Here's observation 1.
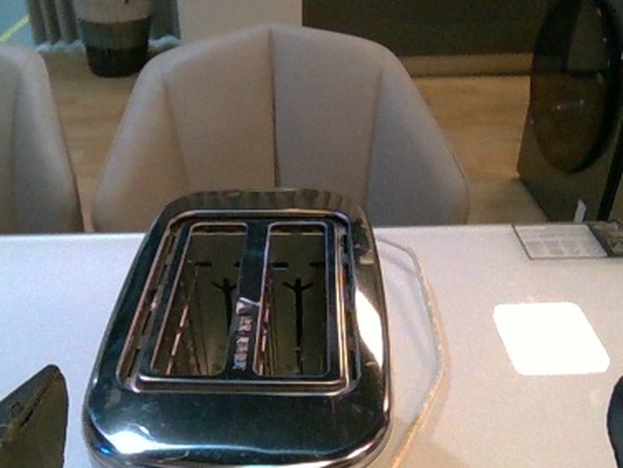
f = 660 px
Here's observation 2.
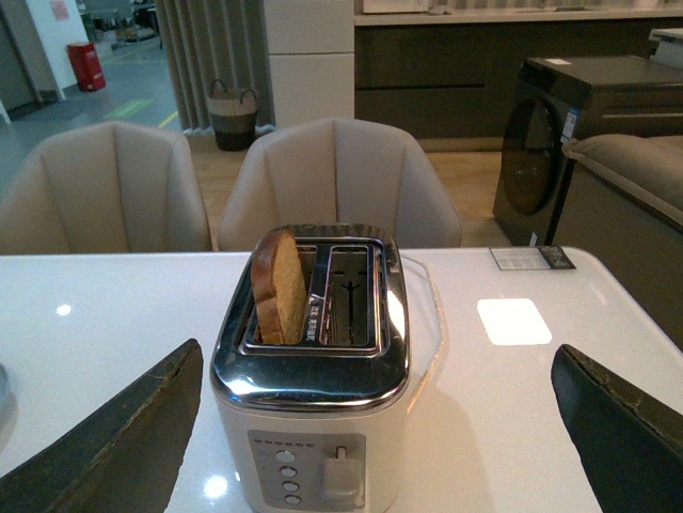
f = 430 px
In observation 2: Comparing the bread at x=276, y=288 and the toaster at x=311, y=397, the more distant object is the bread.
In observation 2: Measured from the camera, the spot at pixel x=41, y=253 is 0.908 m away.
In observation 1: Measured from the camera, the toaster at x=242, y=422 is 0.292 m away.
